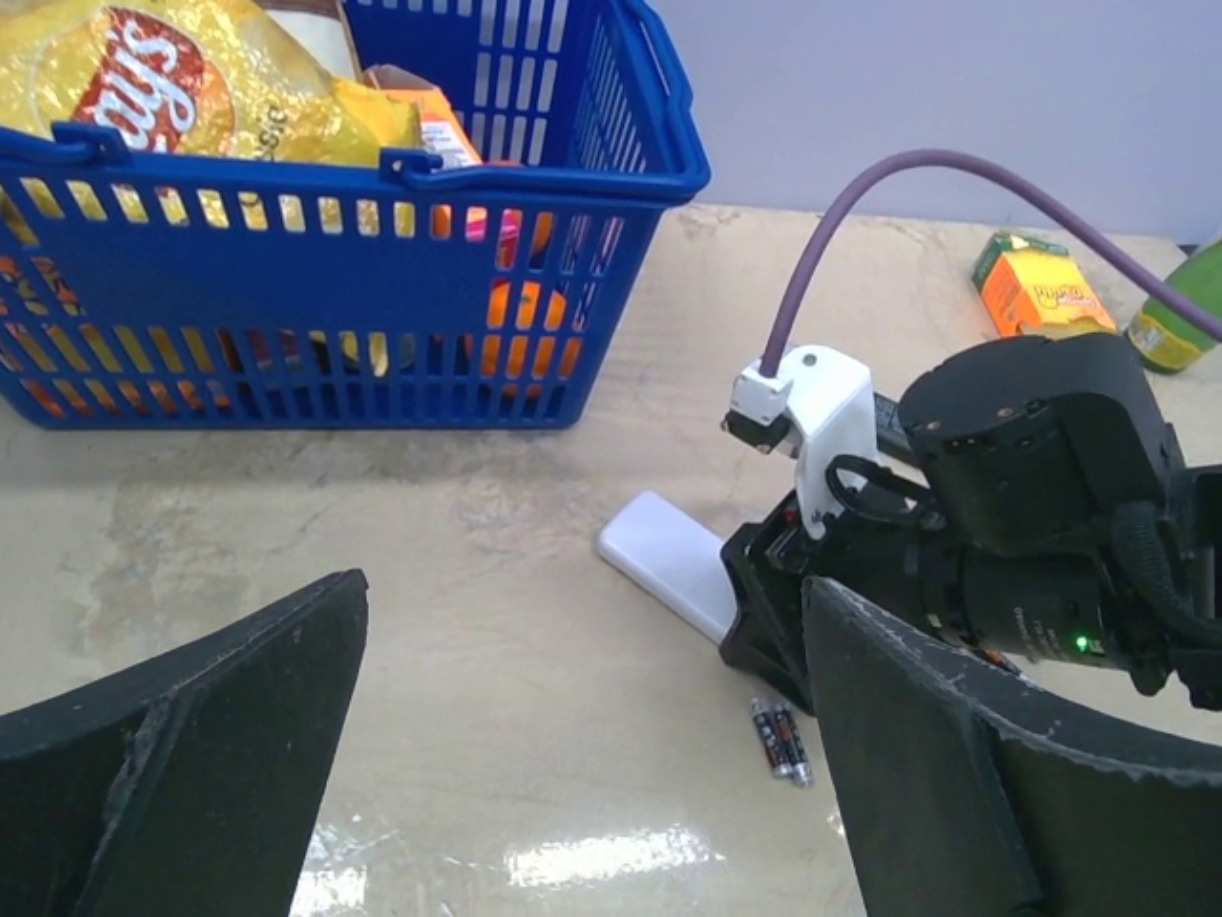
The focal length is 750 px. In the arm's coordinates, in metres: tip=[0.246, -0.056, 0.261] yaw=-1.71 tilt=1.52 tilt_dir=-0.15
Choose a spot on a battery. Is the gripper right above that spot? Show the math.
Battery: pixel (766, 725)
Going straight down, the gripper lands at: (512, 854)
Error right in the image ≈ 0.129 m
Error up in the image ≈ 0.065 m
Image right, in the arm's axes = (cos(yaw), sin(yaw)) = (cos(-1.71), sin(-1.71)) = (-0.139, -0.990)
Image up, in the arm's axes = (-sin(yaw), cos(yaw)) = (0.990, -0.139)
Move = error right · image right + error up · image up = 0.129 · (-0.139, -0.990) + 0.065 · (0.990, -0.139) = (0.046, -0.137) m
Target = tip + move = (0.246, -0.056) + (0.046, -0.137) = (0.292, -0.193) m
Distance to move = √(0.046² + (-0.137)²) = 0.145 m
Lined up (within 0.02 m)? 0.145 ≥ 0.02, so no
